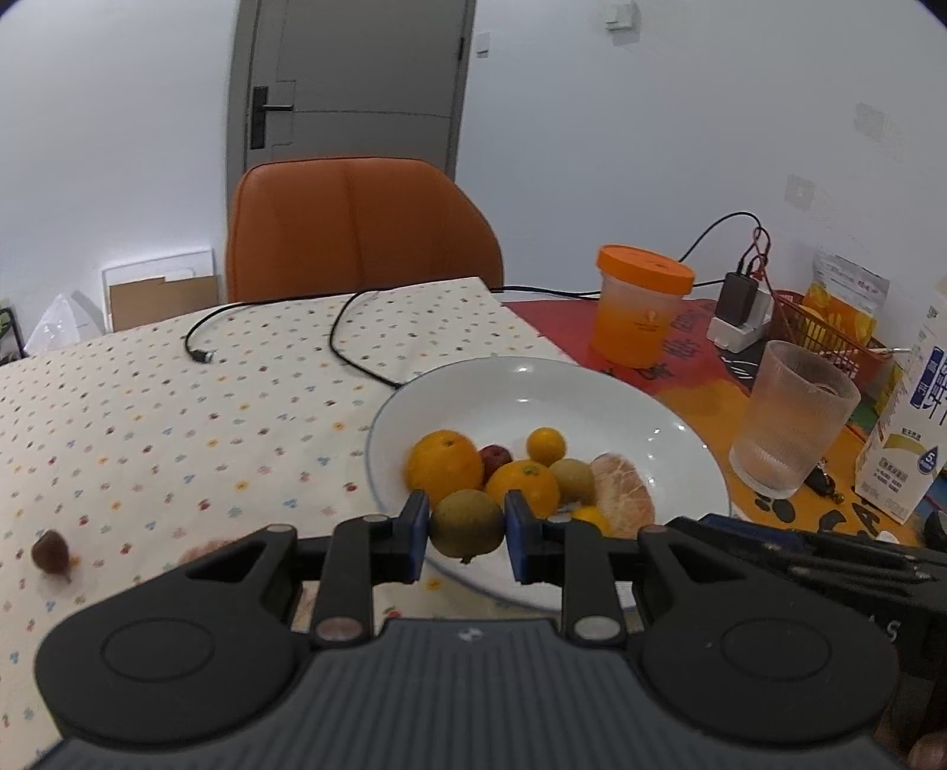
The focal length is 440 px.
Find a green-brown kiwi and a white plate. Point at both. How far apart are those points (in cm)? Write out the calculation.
Green-brown kiwi: pixel (467, 523), depth ≈ 12.7 cm
White plate: pixel (592, 390), depth ≈ 30.4 cm
Difference in the image plane ≈ 9.7 cm
Depth difference = 30.4 - 12.7 = 17.7 cm
Distance = √(difference in the image plane² + depth difference²) = √(9.7² + 17.7²) = 20.2 cm
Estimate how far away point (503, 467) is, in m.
0.221
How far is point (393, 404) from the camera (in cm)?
25.2
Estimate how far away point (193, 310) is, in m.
1.324
